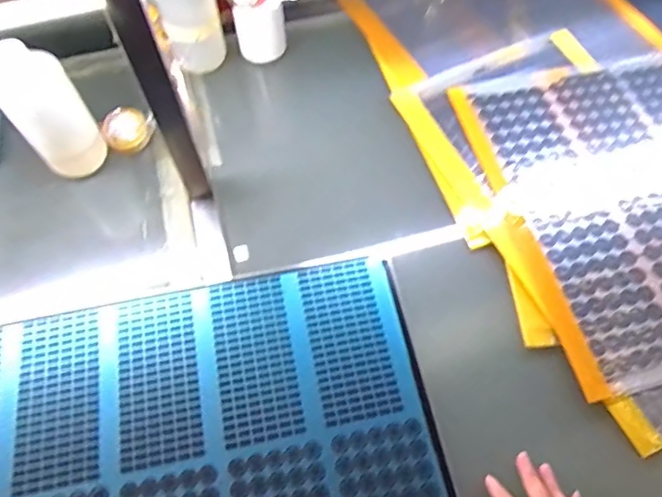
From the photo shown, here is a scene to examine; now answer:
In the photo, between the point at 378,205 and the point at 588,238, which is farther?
the point at 378,205

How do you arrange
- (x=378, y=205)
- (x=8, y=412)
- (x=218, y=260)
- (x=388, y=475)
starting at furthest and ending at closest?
1. (x=378, y=205)
2. (x=218, y=260)
3. (x=8, y=412)
4. (x=388, y=475)

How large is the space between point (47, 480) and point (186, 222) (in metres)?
0.33

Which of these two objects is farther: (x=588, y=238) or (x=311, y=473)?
(x=588, y=238)

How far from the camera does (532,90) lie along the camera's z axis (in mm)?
731

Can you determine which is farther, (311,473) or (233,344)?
(233,344)

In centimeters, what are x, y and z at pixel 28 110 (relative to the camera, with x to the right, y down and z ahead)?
(-34.2, -15.7, 62.1)

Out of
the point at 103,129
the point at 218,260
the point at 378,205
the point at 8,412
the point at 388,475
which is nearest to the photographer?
the point at 388,475

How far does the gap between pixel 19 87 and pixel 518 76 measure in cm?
62.0

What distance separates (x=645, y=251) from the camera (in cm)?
60.7

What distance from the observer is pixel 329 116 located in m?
0.87

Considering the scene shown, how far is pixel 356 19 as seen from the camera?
31.52 inches

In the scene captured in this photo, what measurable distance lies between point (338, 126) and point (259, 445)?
53.4 cm

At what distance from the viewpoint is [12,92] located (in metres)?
0.60

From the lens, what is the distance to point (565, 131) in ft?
2.29

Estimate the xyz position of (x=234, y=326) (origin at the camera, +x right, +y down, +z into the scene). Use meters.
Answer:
(-0.104, 0.085, 0.586)

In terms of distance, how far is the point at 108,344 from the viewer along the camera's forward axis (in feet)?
1.94

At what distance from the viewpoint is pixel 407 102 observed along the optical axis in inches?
28.20

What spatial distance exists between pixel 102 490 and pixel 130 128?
427 millimetres

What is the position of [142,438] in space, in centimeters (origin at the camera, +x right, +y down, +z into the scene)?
(-18.5, 18.7, 53.7)

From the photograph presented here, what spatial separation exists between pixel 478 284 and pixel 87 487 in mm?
446

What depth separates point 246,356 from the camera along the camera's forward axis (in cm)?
57.1

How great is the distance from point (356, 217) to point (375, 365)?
17.05 inches
